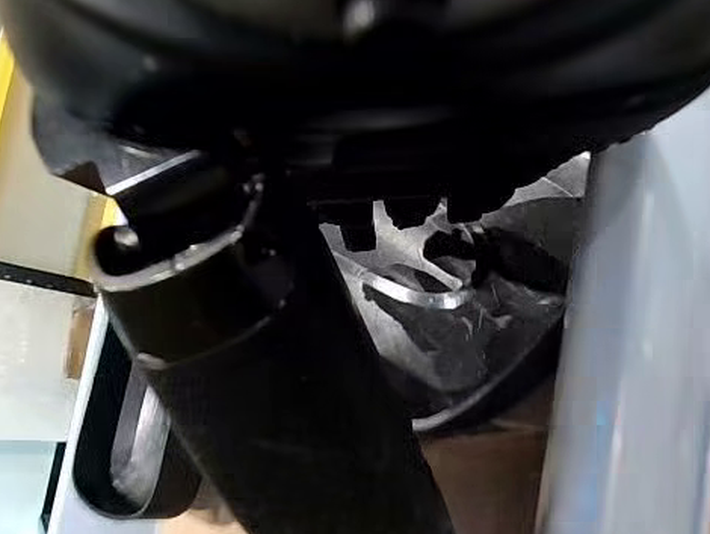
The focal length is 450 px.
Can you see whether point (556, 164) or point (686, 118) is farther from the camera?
point (686, 118)
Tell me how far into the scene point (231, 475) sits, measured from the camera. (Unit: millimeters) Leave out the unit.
61
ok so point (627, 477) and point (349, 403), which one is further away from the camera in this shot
point (627, 477)
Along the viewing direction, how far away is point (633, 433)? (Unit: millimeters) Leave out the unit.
102
